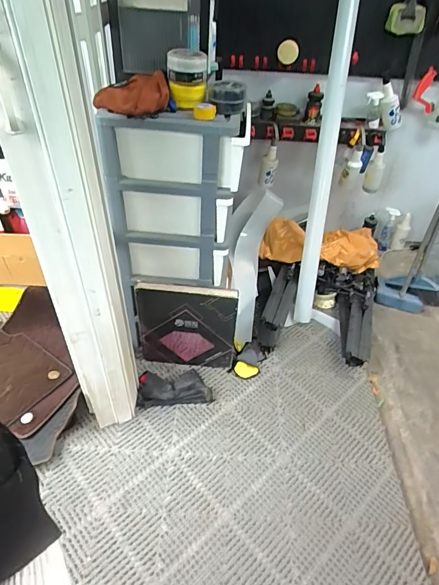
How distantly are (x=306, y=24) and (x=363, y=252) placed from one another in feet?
2.78

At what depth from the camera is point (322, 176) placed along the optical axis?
151.6 centimetres

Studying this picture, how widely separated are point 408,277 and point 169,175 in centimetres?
108.9

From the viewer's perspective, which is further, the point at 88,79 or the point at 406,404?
the point at 406,404

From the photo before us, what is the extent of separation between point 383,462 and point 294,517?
0.35m

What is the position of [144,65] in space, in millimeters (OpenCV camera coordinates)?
(-206, -620, 1104)

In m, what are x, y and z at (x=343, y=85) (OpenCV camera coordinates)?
(0.413, -0.690, 1.344)

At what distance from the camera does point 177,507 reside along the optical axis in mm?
1241

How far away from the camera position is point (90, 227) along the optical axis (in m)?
0.91

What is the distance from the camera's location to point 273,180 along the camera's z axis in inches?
65.08

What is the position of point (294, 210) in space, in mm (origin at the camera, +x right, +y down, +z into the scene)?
(336, -366, 1799)

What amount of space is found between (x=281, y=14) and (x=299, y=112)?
1.024 feet

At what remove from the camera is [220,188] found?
3.633 ft

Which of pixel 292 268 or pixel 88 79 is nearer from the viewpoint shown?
pixel 88 79

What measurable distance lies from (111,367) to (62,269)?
35.5cm

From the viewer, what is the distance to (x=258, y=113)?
1.45m

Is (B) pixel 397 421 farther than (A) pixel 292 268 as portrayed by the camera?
No

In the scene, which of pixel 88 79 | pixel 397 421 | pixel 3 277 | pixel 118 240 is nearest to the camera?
pixel 88 79

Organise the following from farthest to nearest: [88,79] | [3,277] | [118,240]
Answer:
[3,277] → [118,240] → [88,79]

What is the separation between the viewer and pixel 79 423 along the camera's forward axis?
1406mm

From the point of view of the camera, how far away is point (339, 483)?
4.194ft

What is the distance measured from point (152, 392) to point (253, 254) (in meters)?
0.70

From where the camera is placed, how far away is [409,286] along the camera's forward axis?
1.64 meters
